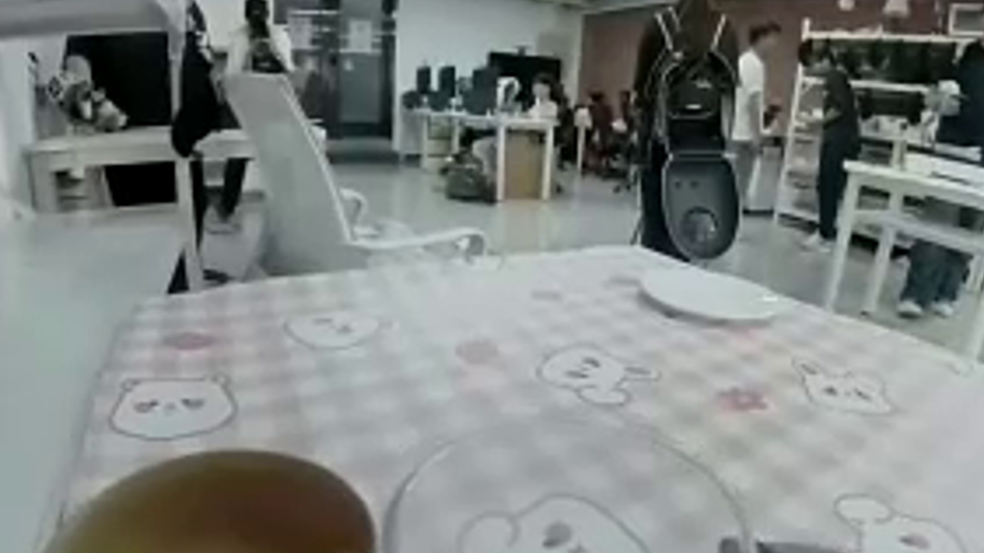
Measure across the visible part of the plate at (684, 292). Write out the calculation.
True size ≈ 15.3 cm
Edge pixels: (641, 284), (775, 311)
Apparent size = √((775 − 641)² + (311 − 284)²) = 137 px
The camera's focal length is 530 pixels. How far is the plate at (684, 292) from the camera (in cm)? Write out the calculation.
Depth = focal length × true size ÷ apparent size = 530 × 15.3 ÷ 137 = 59.2 cm
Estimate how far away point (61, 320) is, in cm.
44.7
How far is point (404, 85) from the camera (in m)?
5.113
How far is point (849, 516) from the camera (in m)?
0.256
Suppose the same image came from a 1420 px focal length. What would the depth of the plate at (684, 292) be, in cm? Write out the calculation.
Depth = focal length × true size ÷ apparent size = 1420 × 15.3 ÷ 137 = 158.6 cm
